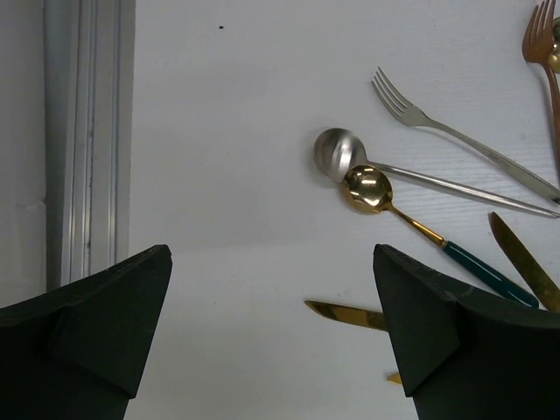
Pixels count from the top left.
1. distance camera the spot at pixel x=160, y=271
I'd say 14.0 cm.
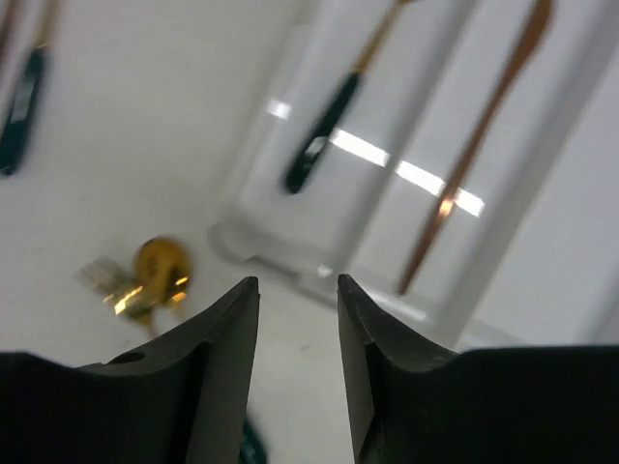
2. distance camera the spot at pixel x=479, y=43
I'd say 22.6 cm.
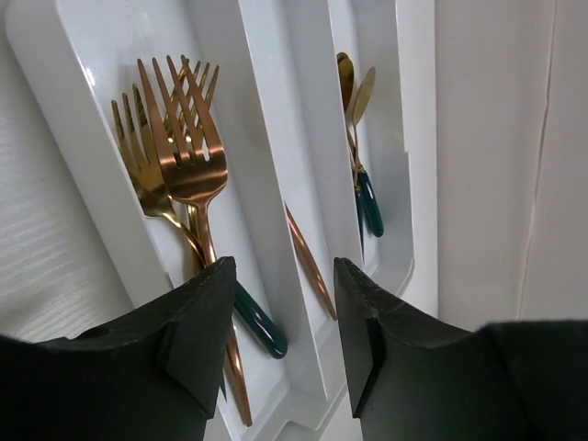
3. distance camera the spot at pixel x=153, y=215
I'd say 15.7 cm.
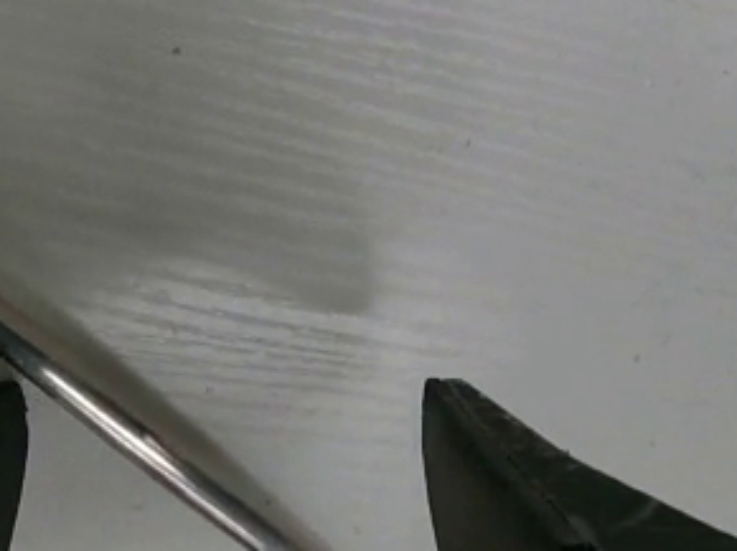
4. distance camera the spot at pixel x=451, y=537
I'd say 13.1 cm.
